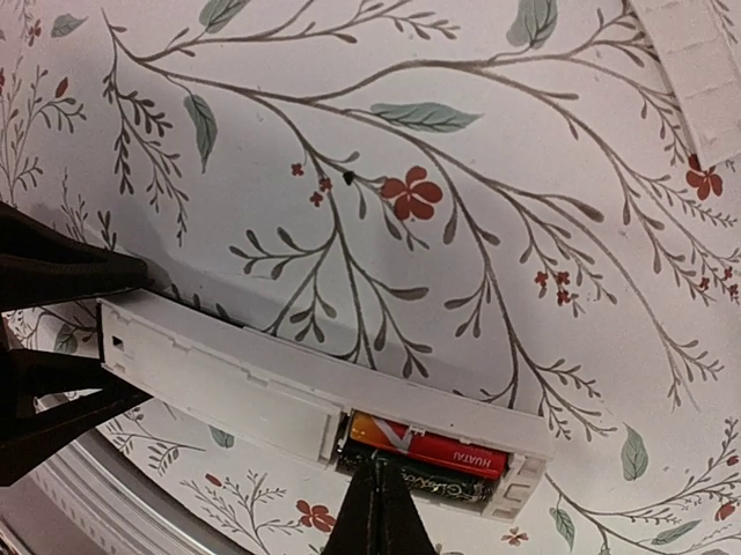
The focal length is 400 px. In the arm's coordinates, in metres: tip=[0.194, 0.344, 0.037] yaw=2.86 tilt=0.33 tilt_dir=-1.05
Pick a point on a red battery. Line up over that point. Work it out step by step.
Red battery: at (384, 434)
Going straight down, the gripper lands at: (398, 418)
Gap right in the image ≈ 0.001 m
Gap up in the image ≈ 0.009 m (measured in the arm's xy plane; from this camera angle, the point appears below the landing spot)
Image right, in the arm's axes = (cos(yaw), sin(yaw)) = (cos(2.86), sin(2.86)) = (-0.961, 0.278)
Image up, in the arm's axes = (-sin(yaw), cos(yaw)) = (-0.278, -0.961)
Move = gap right × image right + gap up × image up = 0.001 × (-0.961, 0.278) + 0.009 × (-0.278, -0.961) = (-0.003, -0.008) m
New position = tip + move = (0.194, 0.344) + (-0.003, -0.008) = (0.191, 0.336) m
Length of the move = √((-0.003)² + (-0.008)²) = 0.009 m
Already lined up (within 0.02 m)? 0.009 < 0.02, so yes
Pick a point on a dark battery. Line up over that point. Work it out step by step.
Dark battery: at (452, 485)
Going straight down, the gripper lands at: (398, 418)
Gap right in the image ≈ 0.020 m
Gap up in the image ≈ -0.007 m
Image right, in the arm's axes = (cos(yaw), sin(yaw)) = (cos(2.86), sin(2.86)) = (-0.961, 0.278)
Image up, in the arm's axes = (-sin(yaw), cos(yaw)) = (-0.278, -0.961)
Move = gap right × image right + gap up × image up = 0.020 × (-0.961, 0.278) + (-0.007) × (-0.278, -0.961) = (-0.017, 0.012) m
New position = tip + move = (0.194, 0.344) + (-0.017, 0.012) = (0.177, 0.356) m
Length of the move = √((-0.017)² + 0.012²) = 0.021 m
Already lined up (within 0.02 m)? 0.021 ≥ 0.02, so no
